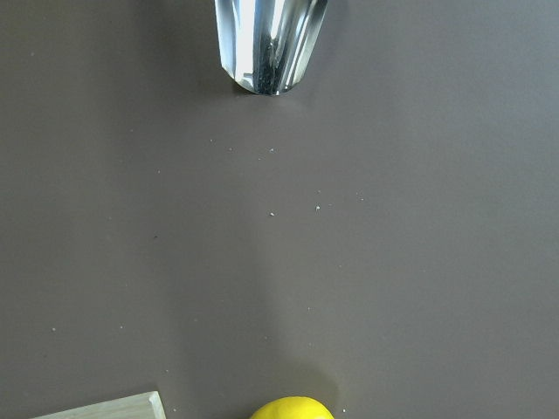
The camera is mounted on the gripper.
How far off is the point at (238,137) from whoever took this picture? Report lengths in millimetres. Tell me briefly.
Answer: Its depth is about 348 millimeters.
the depth at the point at (369,341)? Report lengths in millimetres. Tell me briefly.
Answer: I'd say 348 millimeters.
What distance is the point at (63,37) from the camera at? Report lengths in millimetres. Tell me briefly.
Answer: The point at (63,37) sits about 358 millimeters away.
quick q: the point at (396,358) under 600 millimeters from the cam?
Answer: yes
Work out how far the point at (291,135) is from the camera's viewpoint. Report lengths in millimetres. Tell me briefly.
Answer: That's 344 millimeters.
How far is the point at (369,341) from the point at (291,135)? Report lengths in millimetres. Tell me briefly.
Answer: Close to 189 millimeters.
Depth of the point at (204,230) from the viewer? Report lengths in millimetres. Tell me briefly.
Answer: Looks like 355 millimeters.
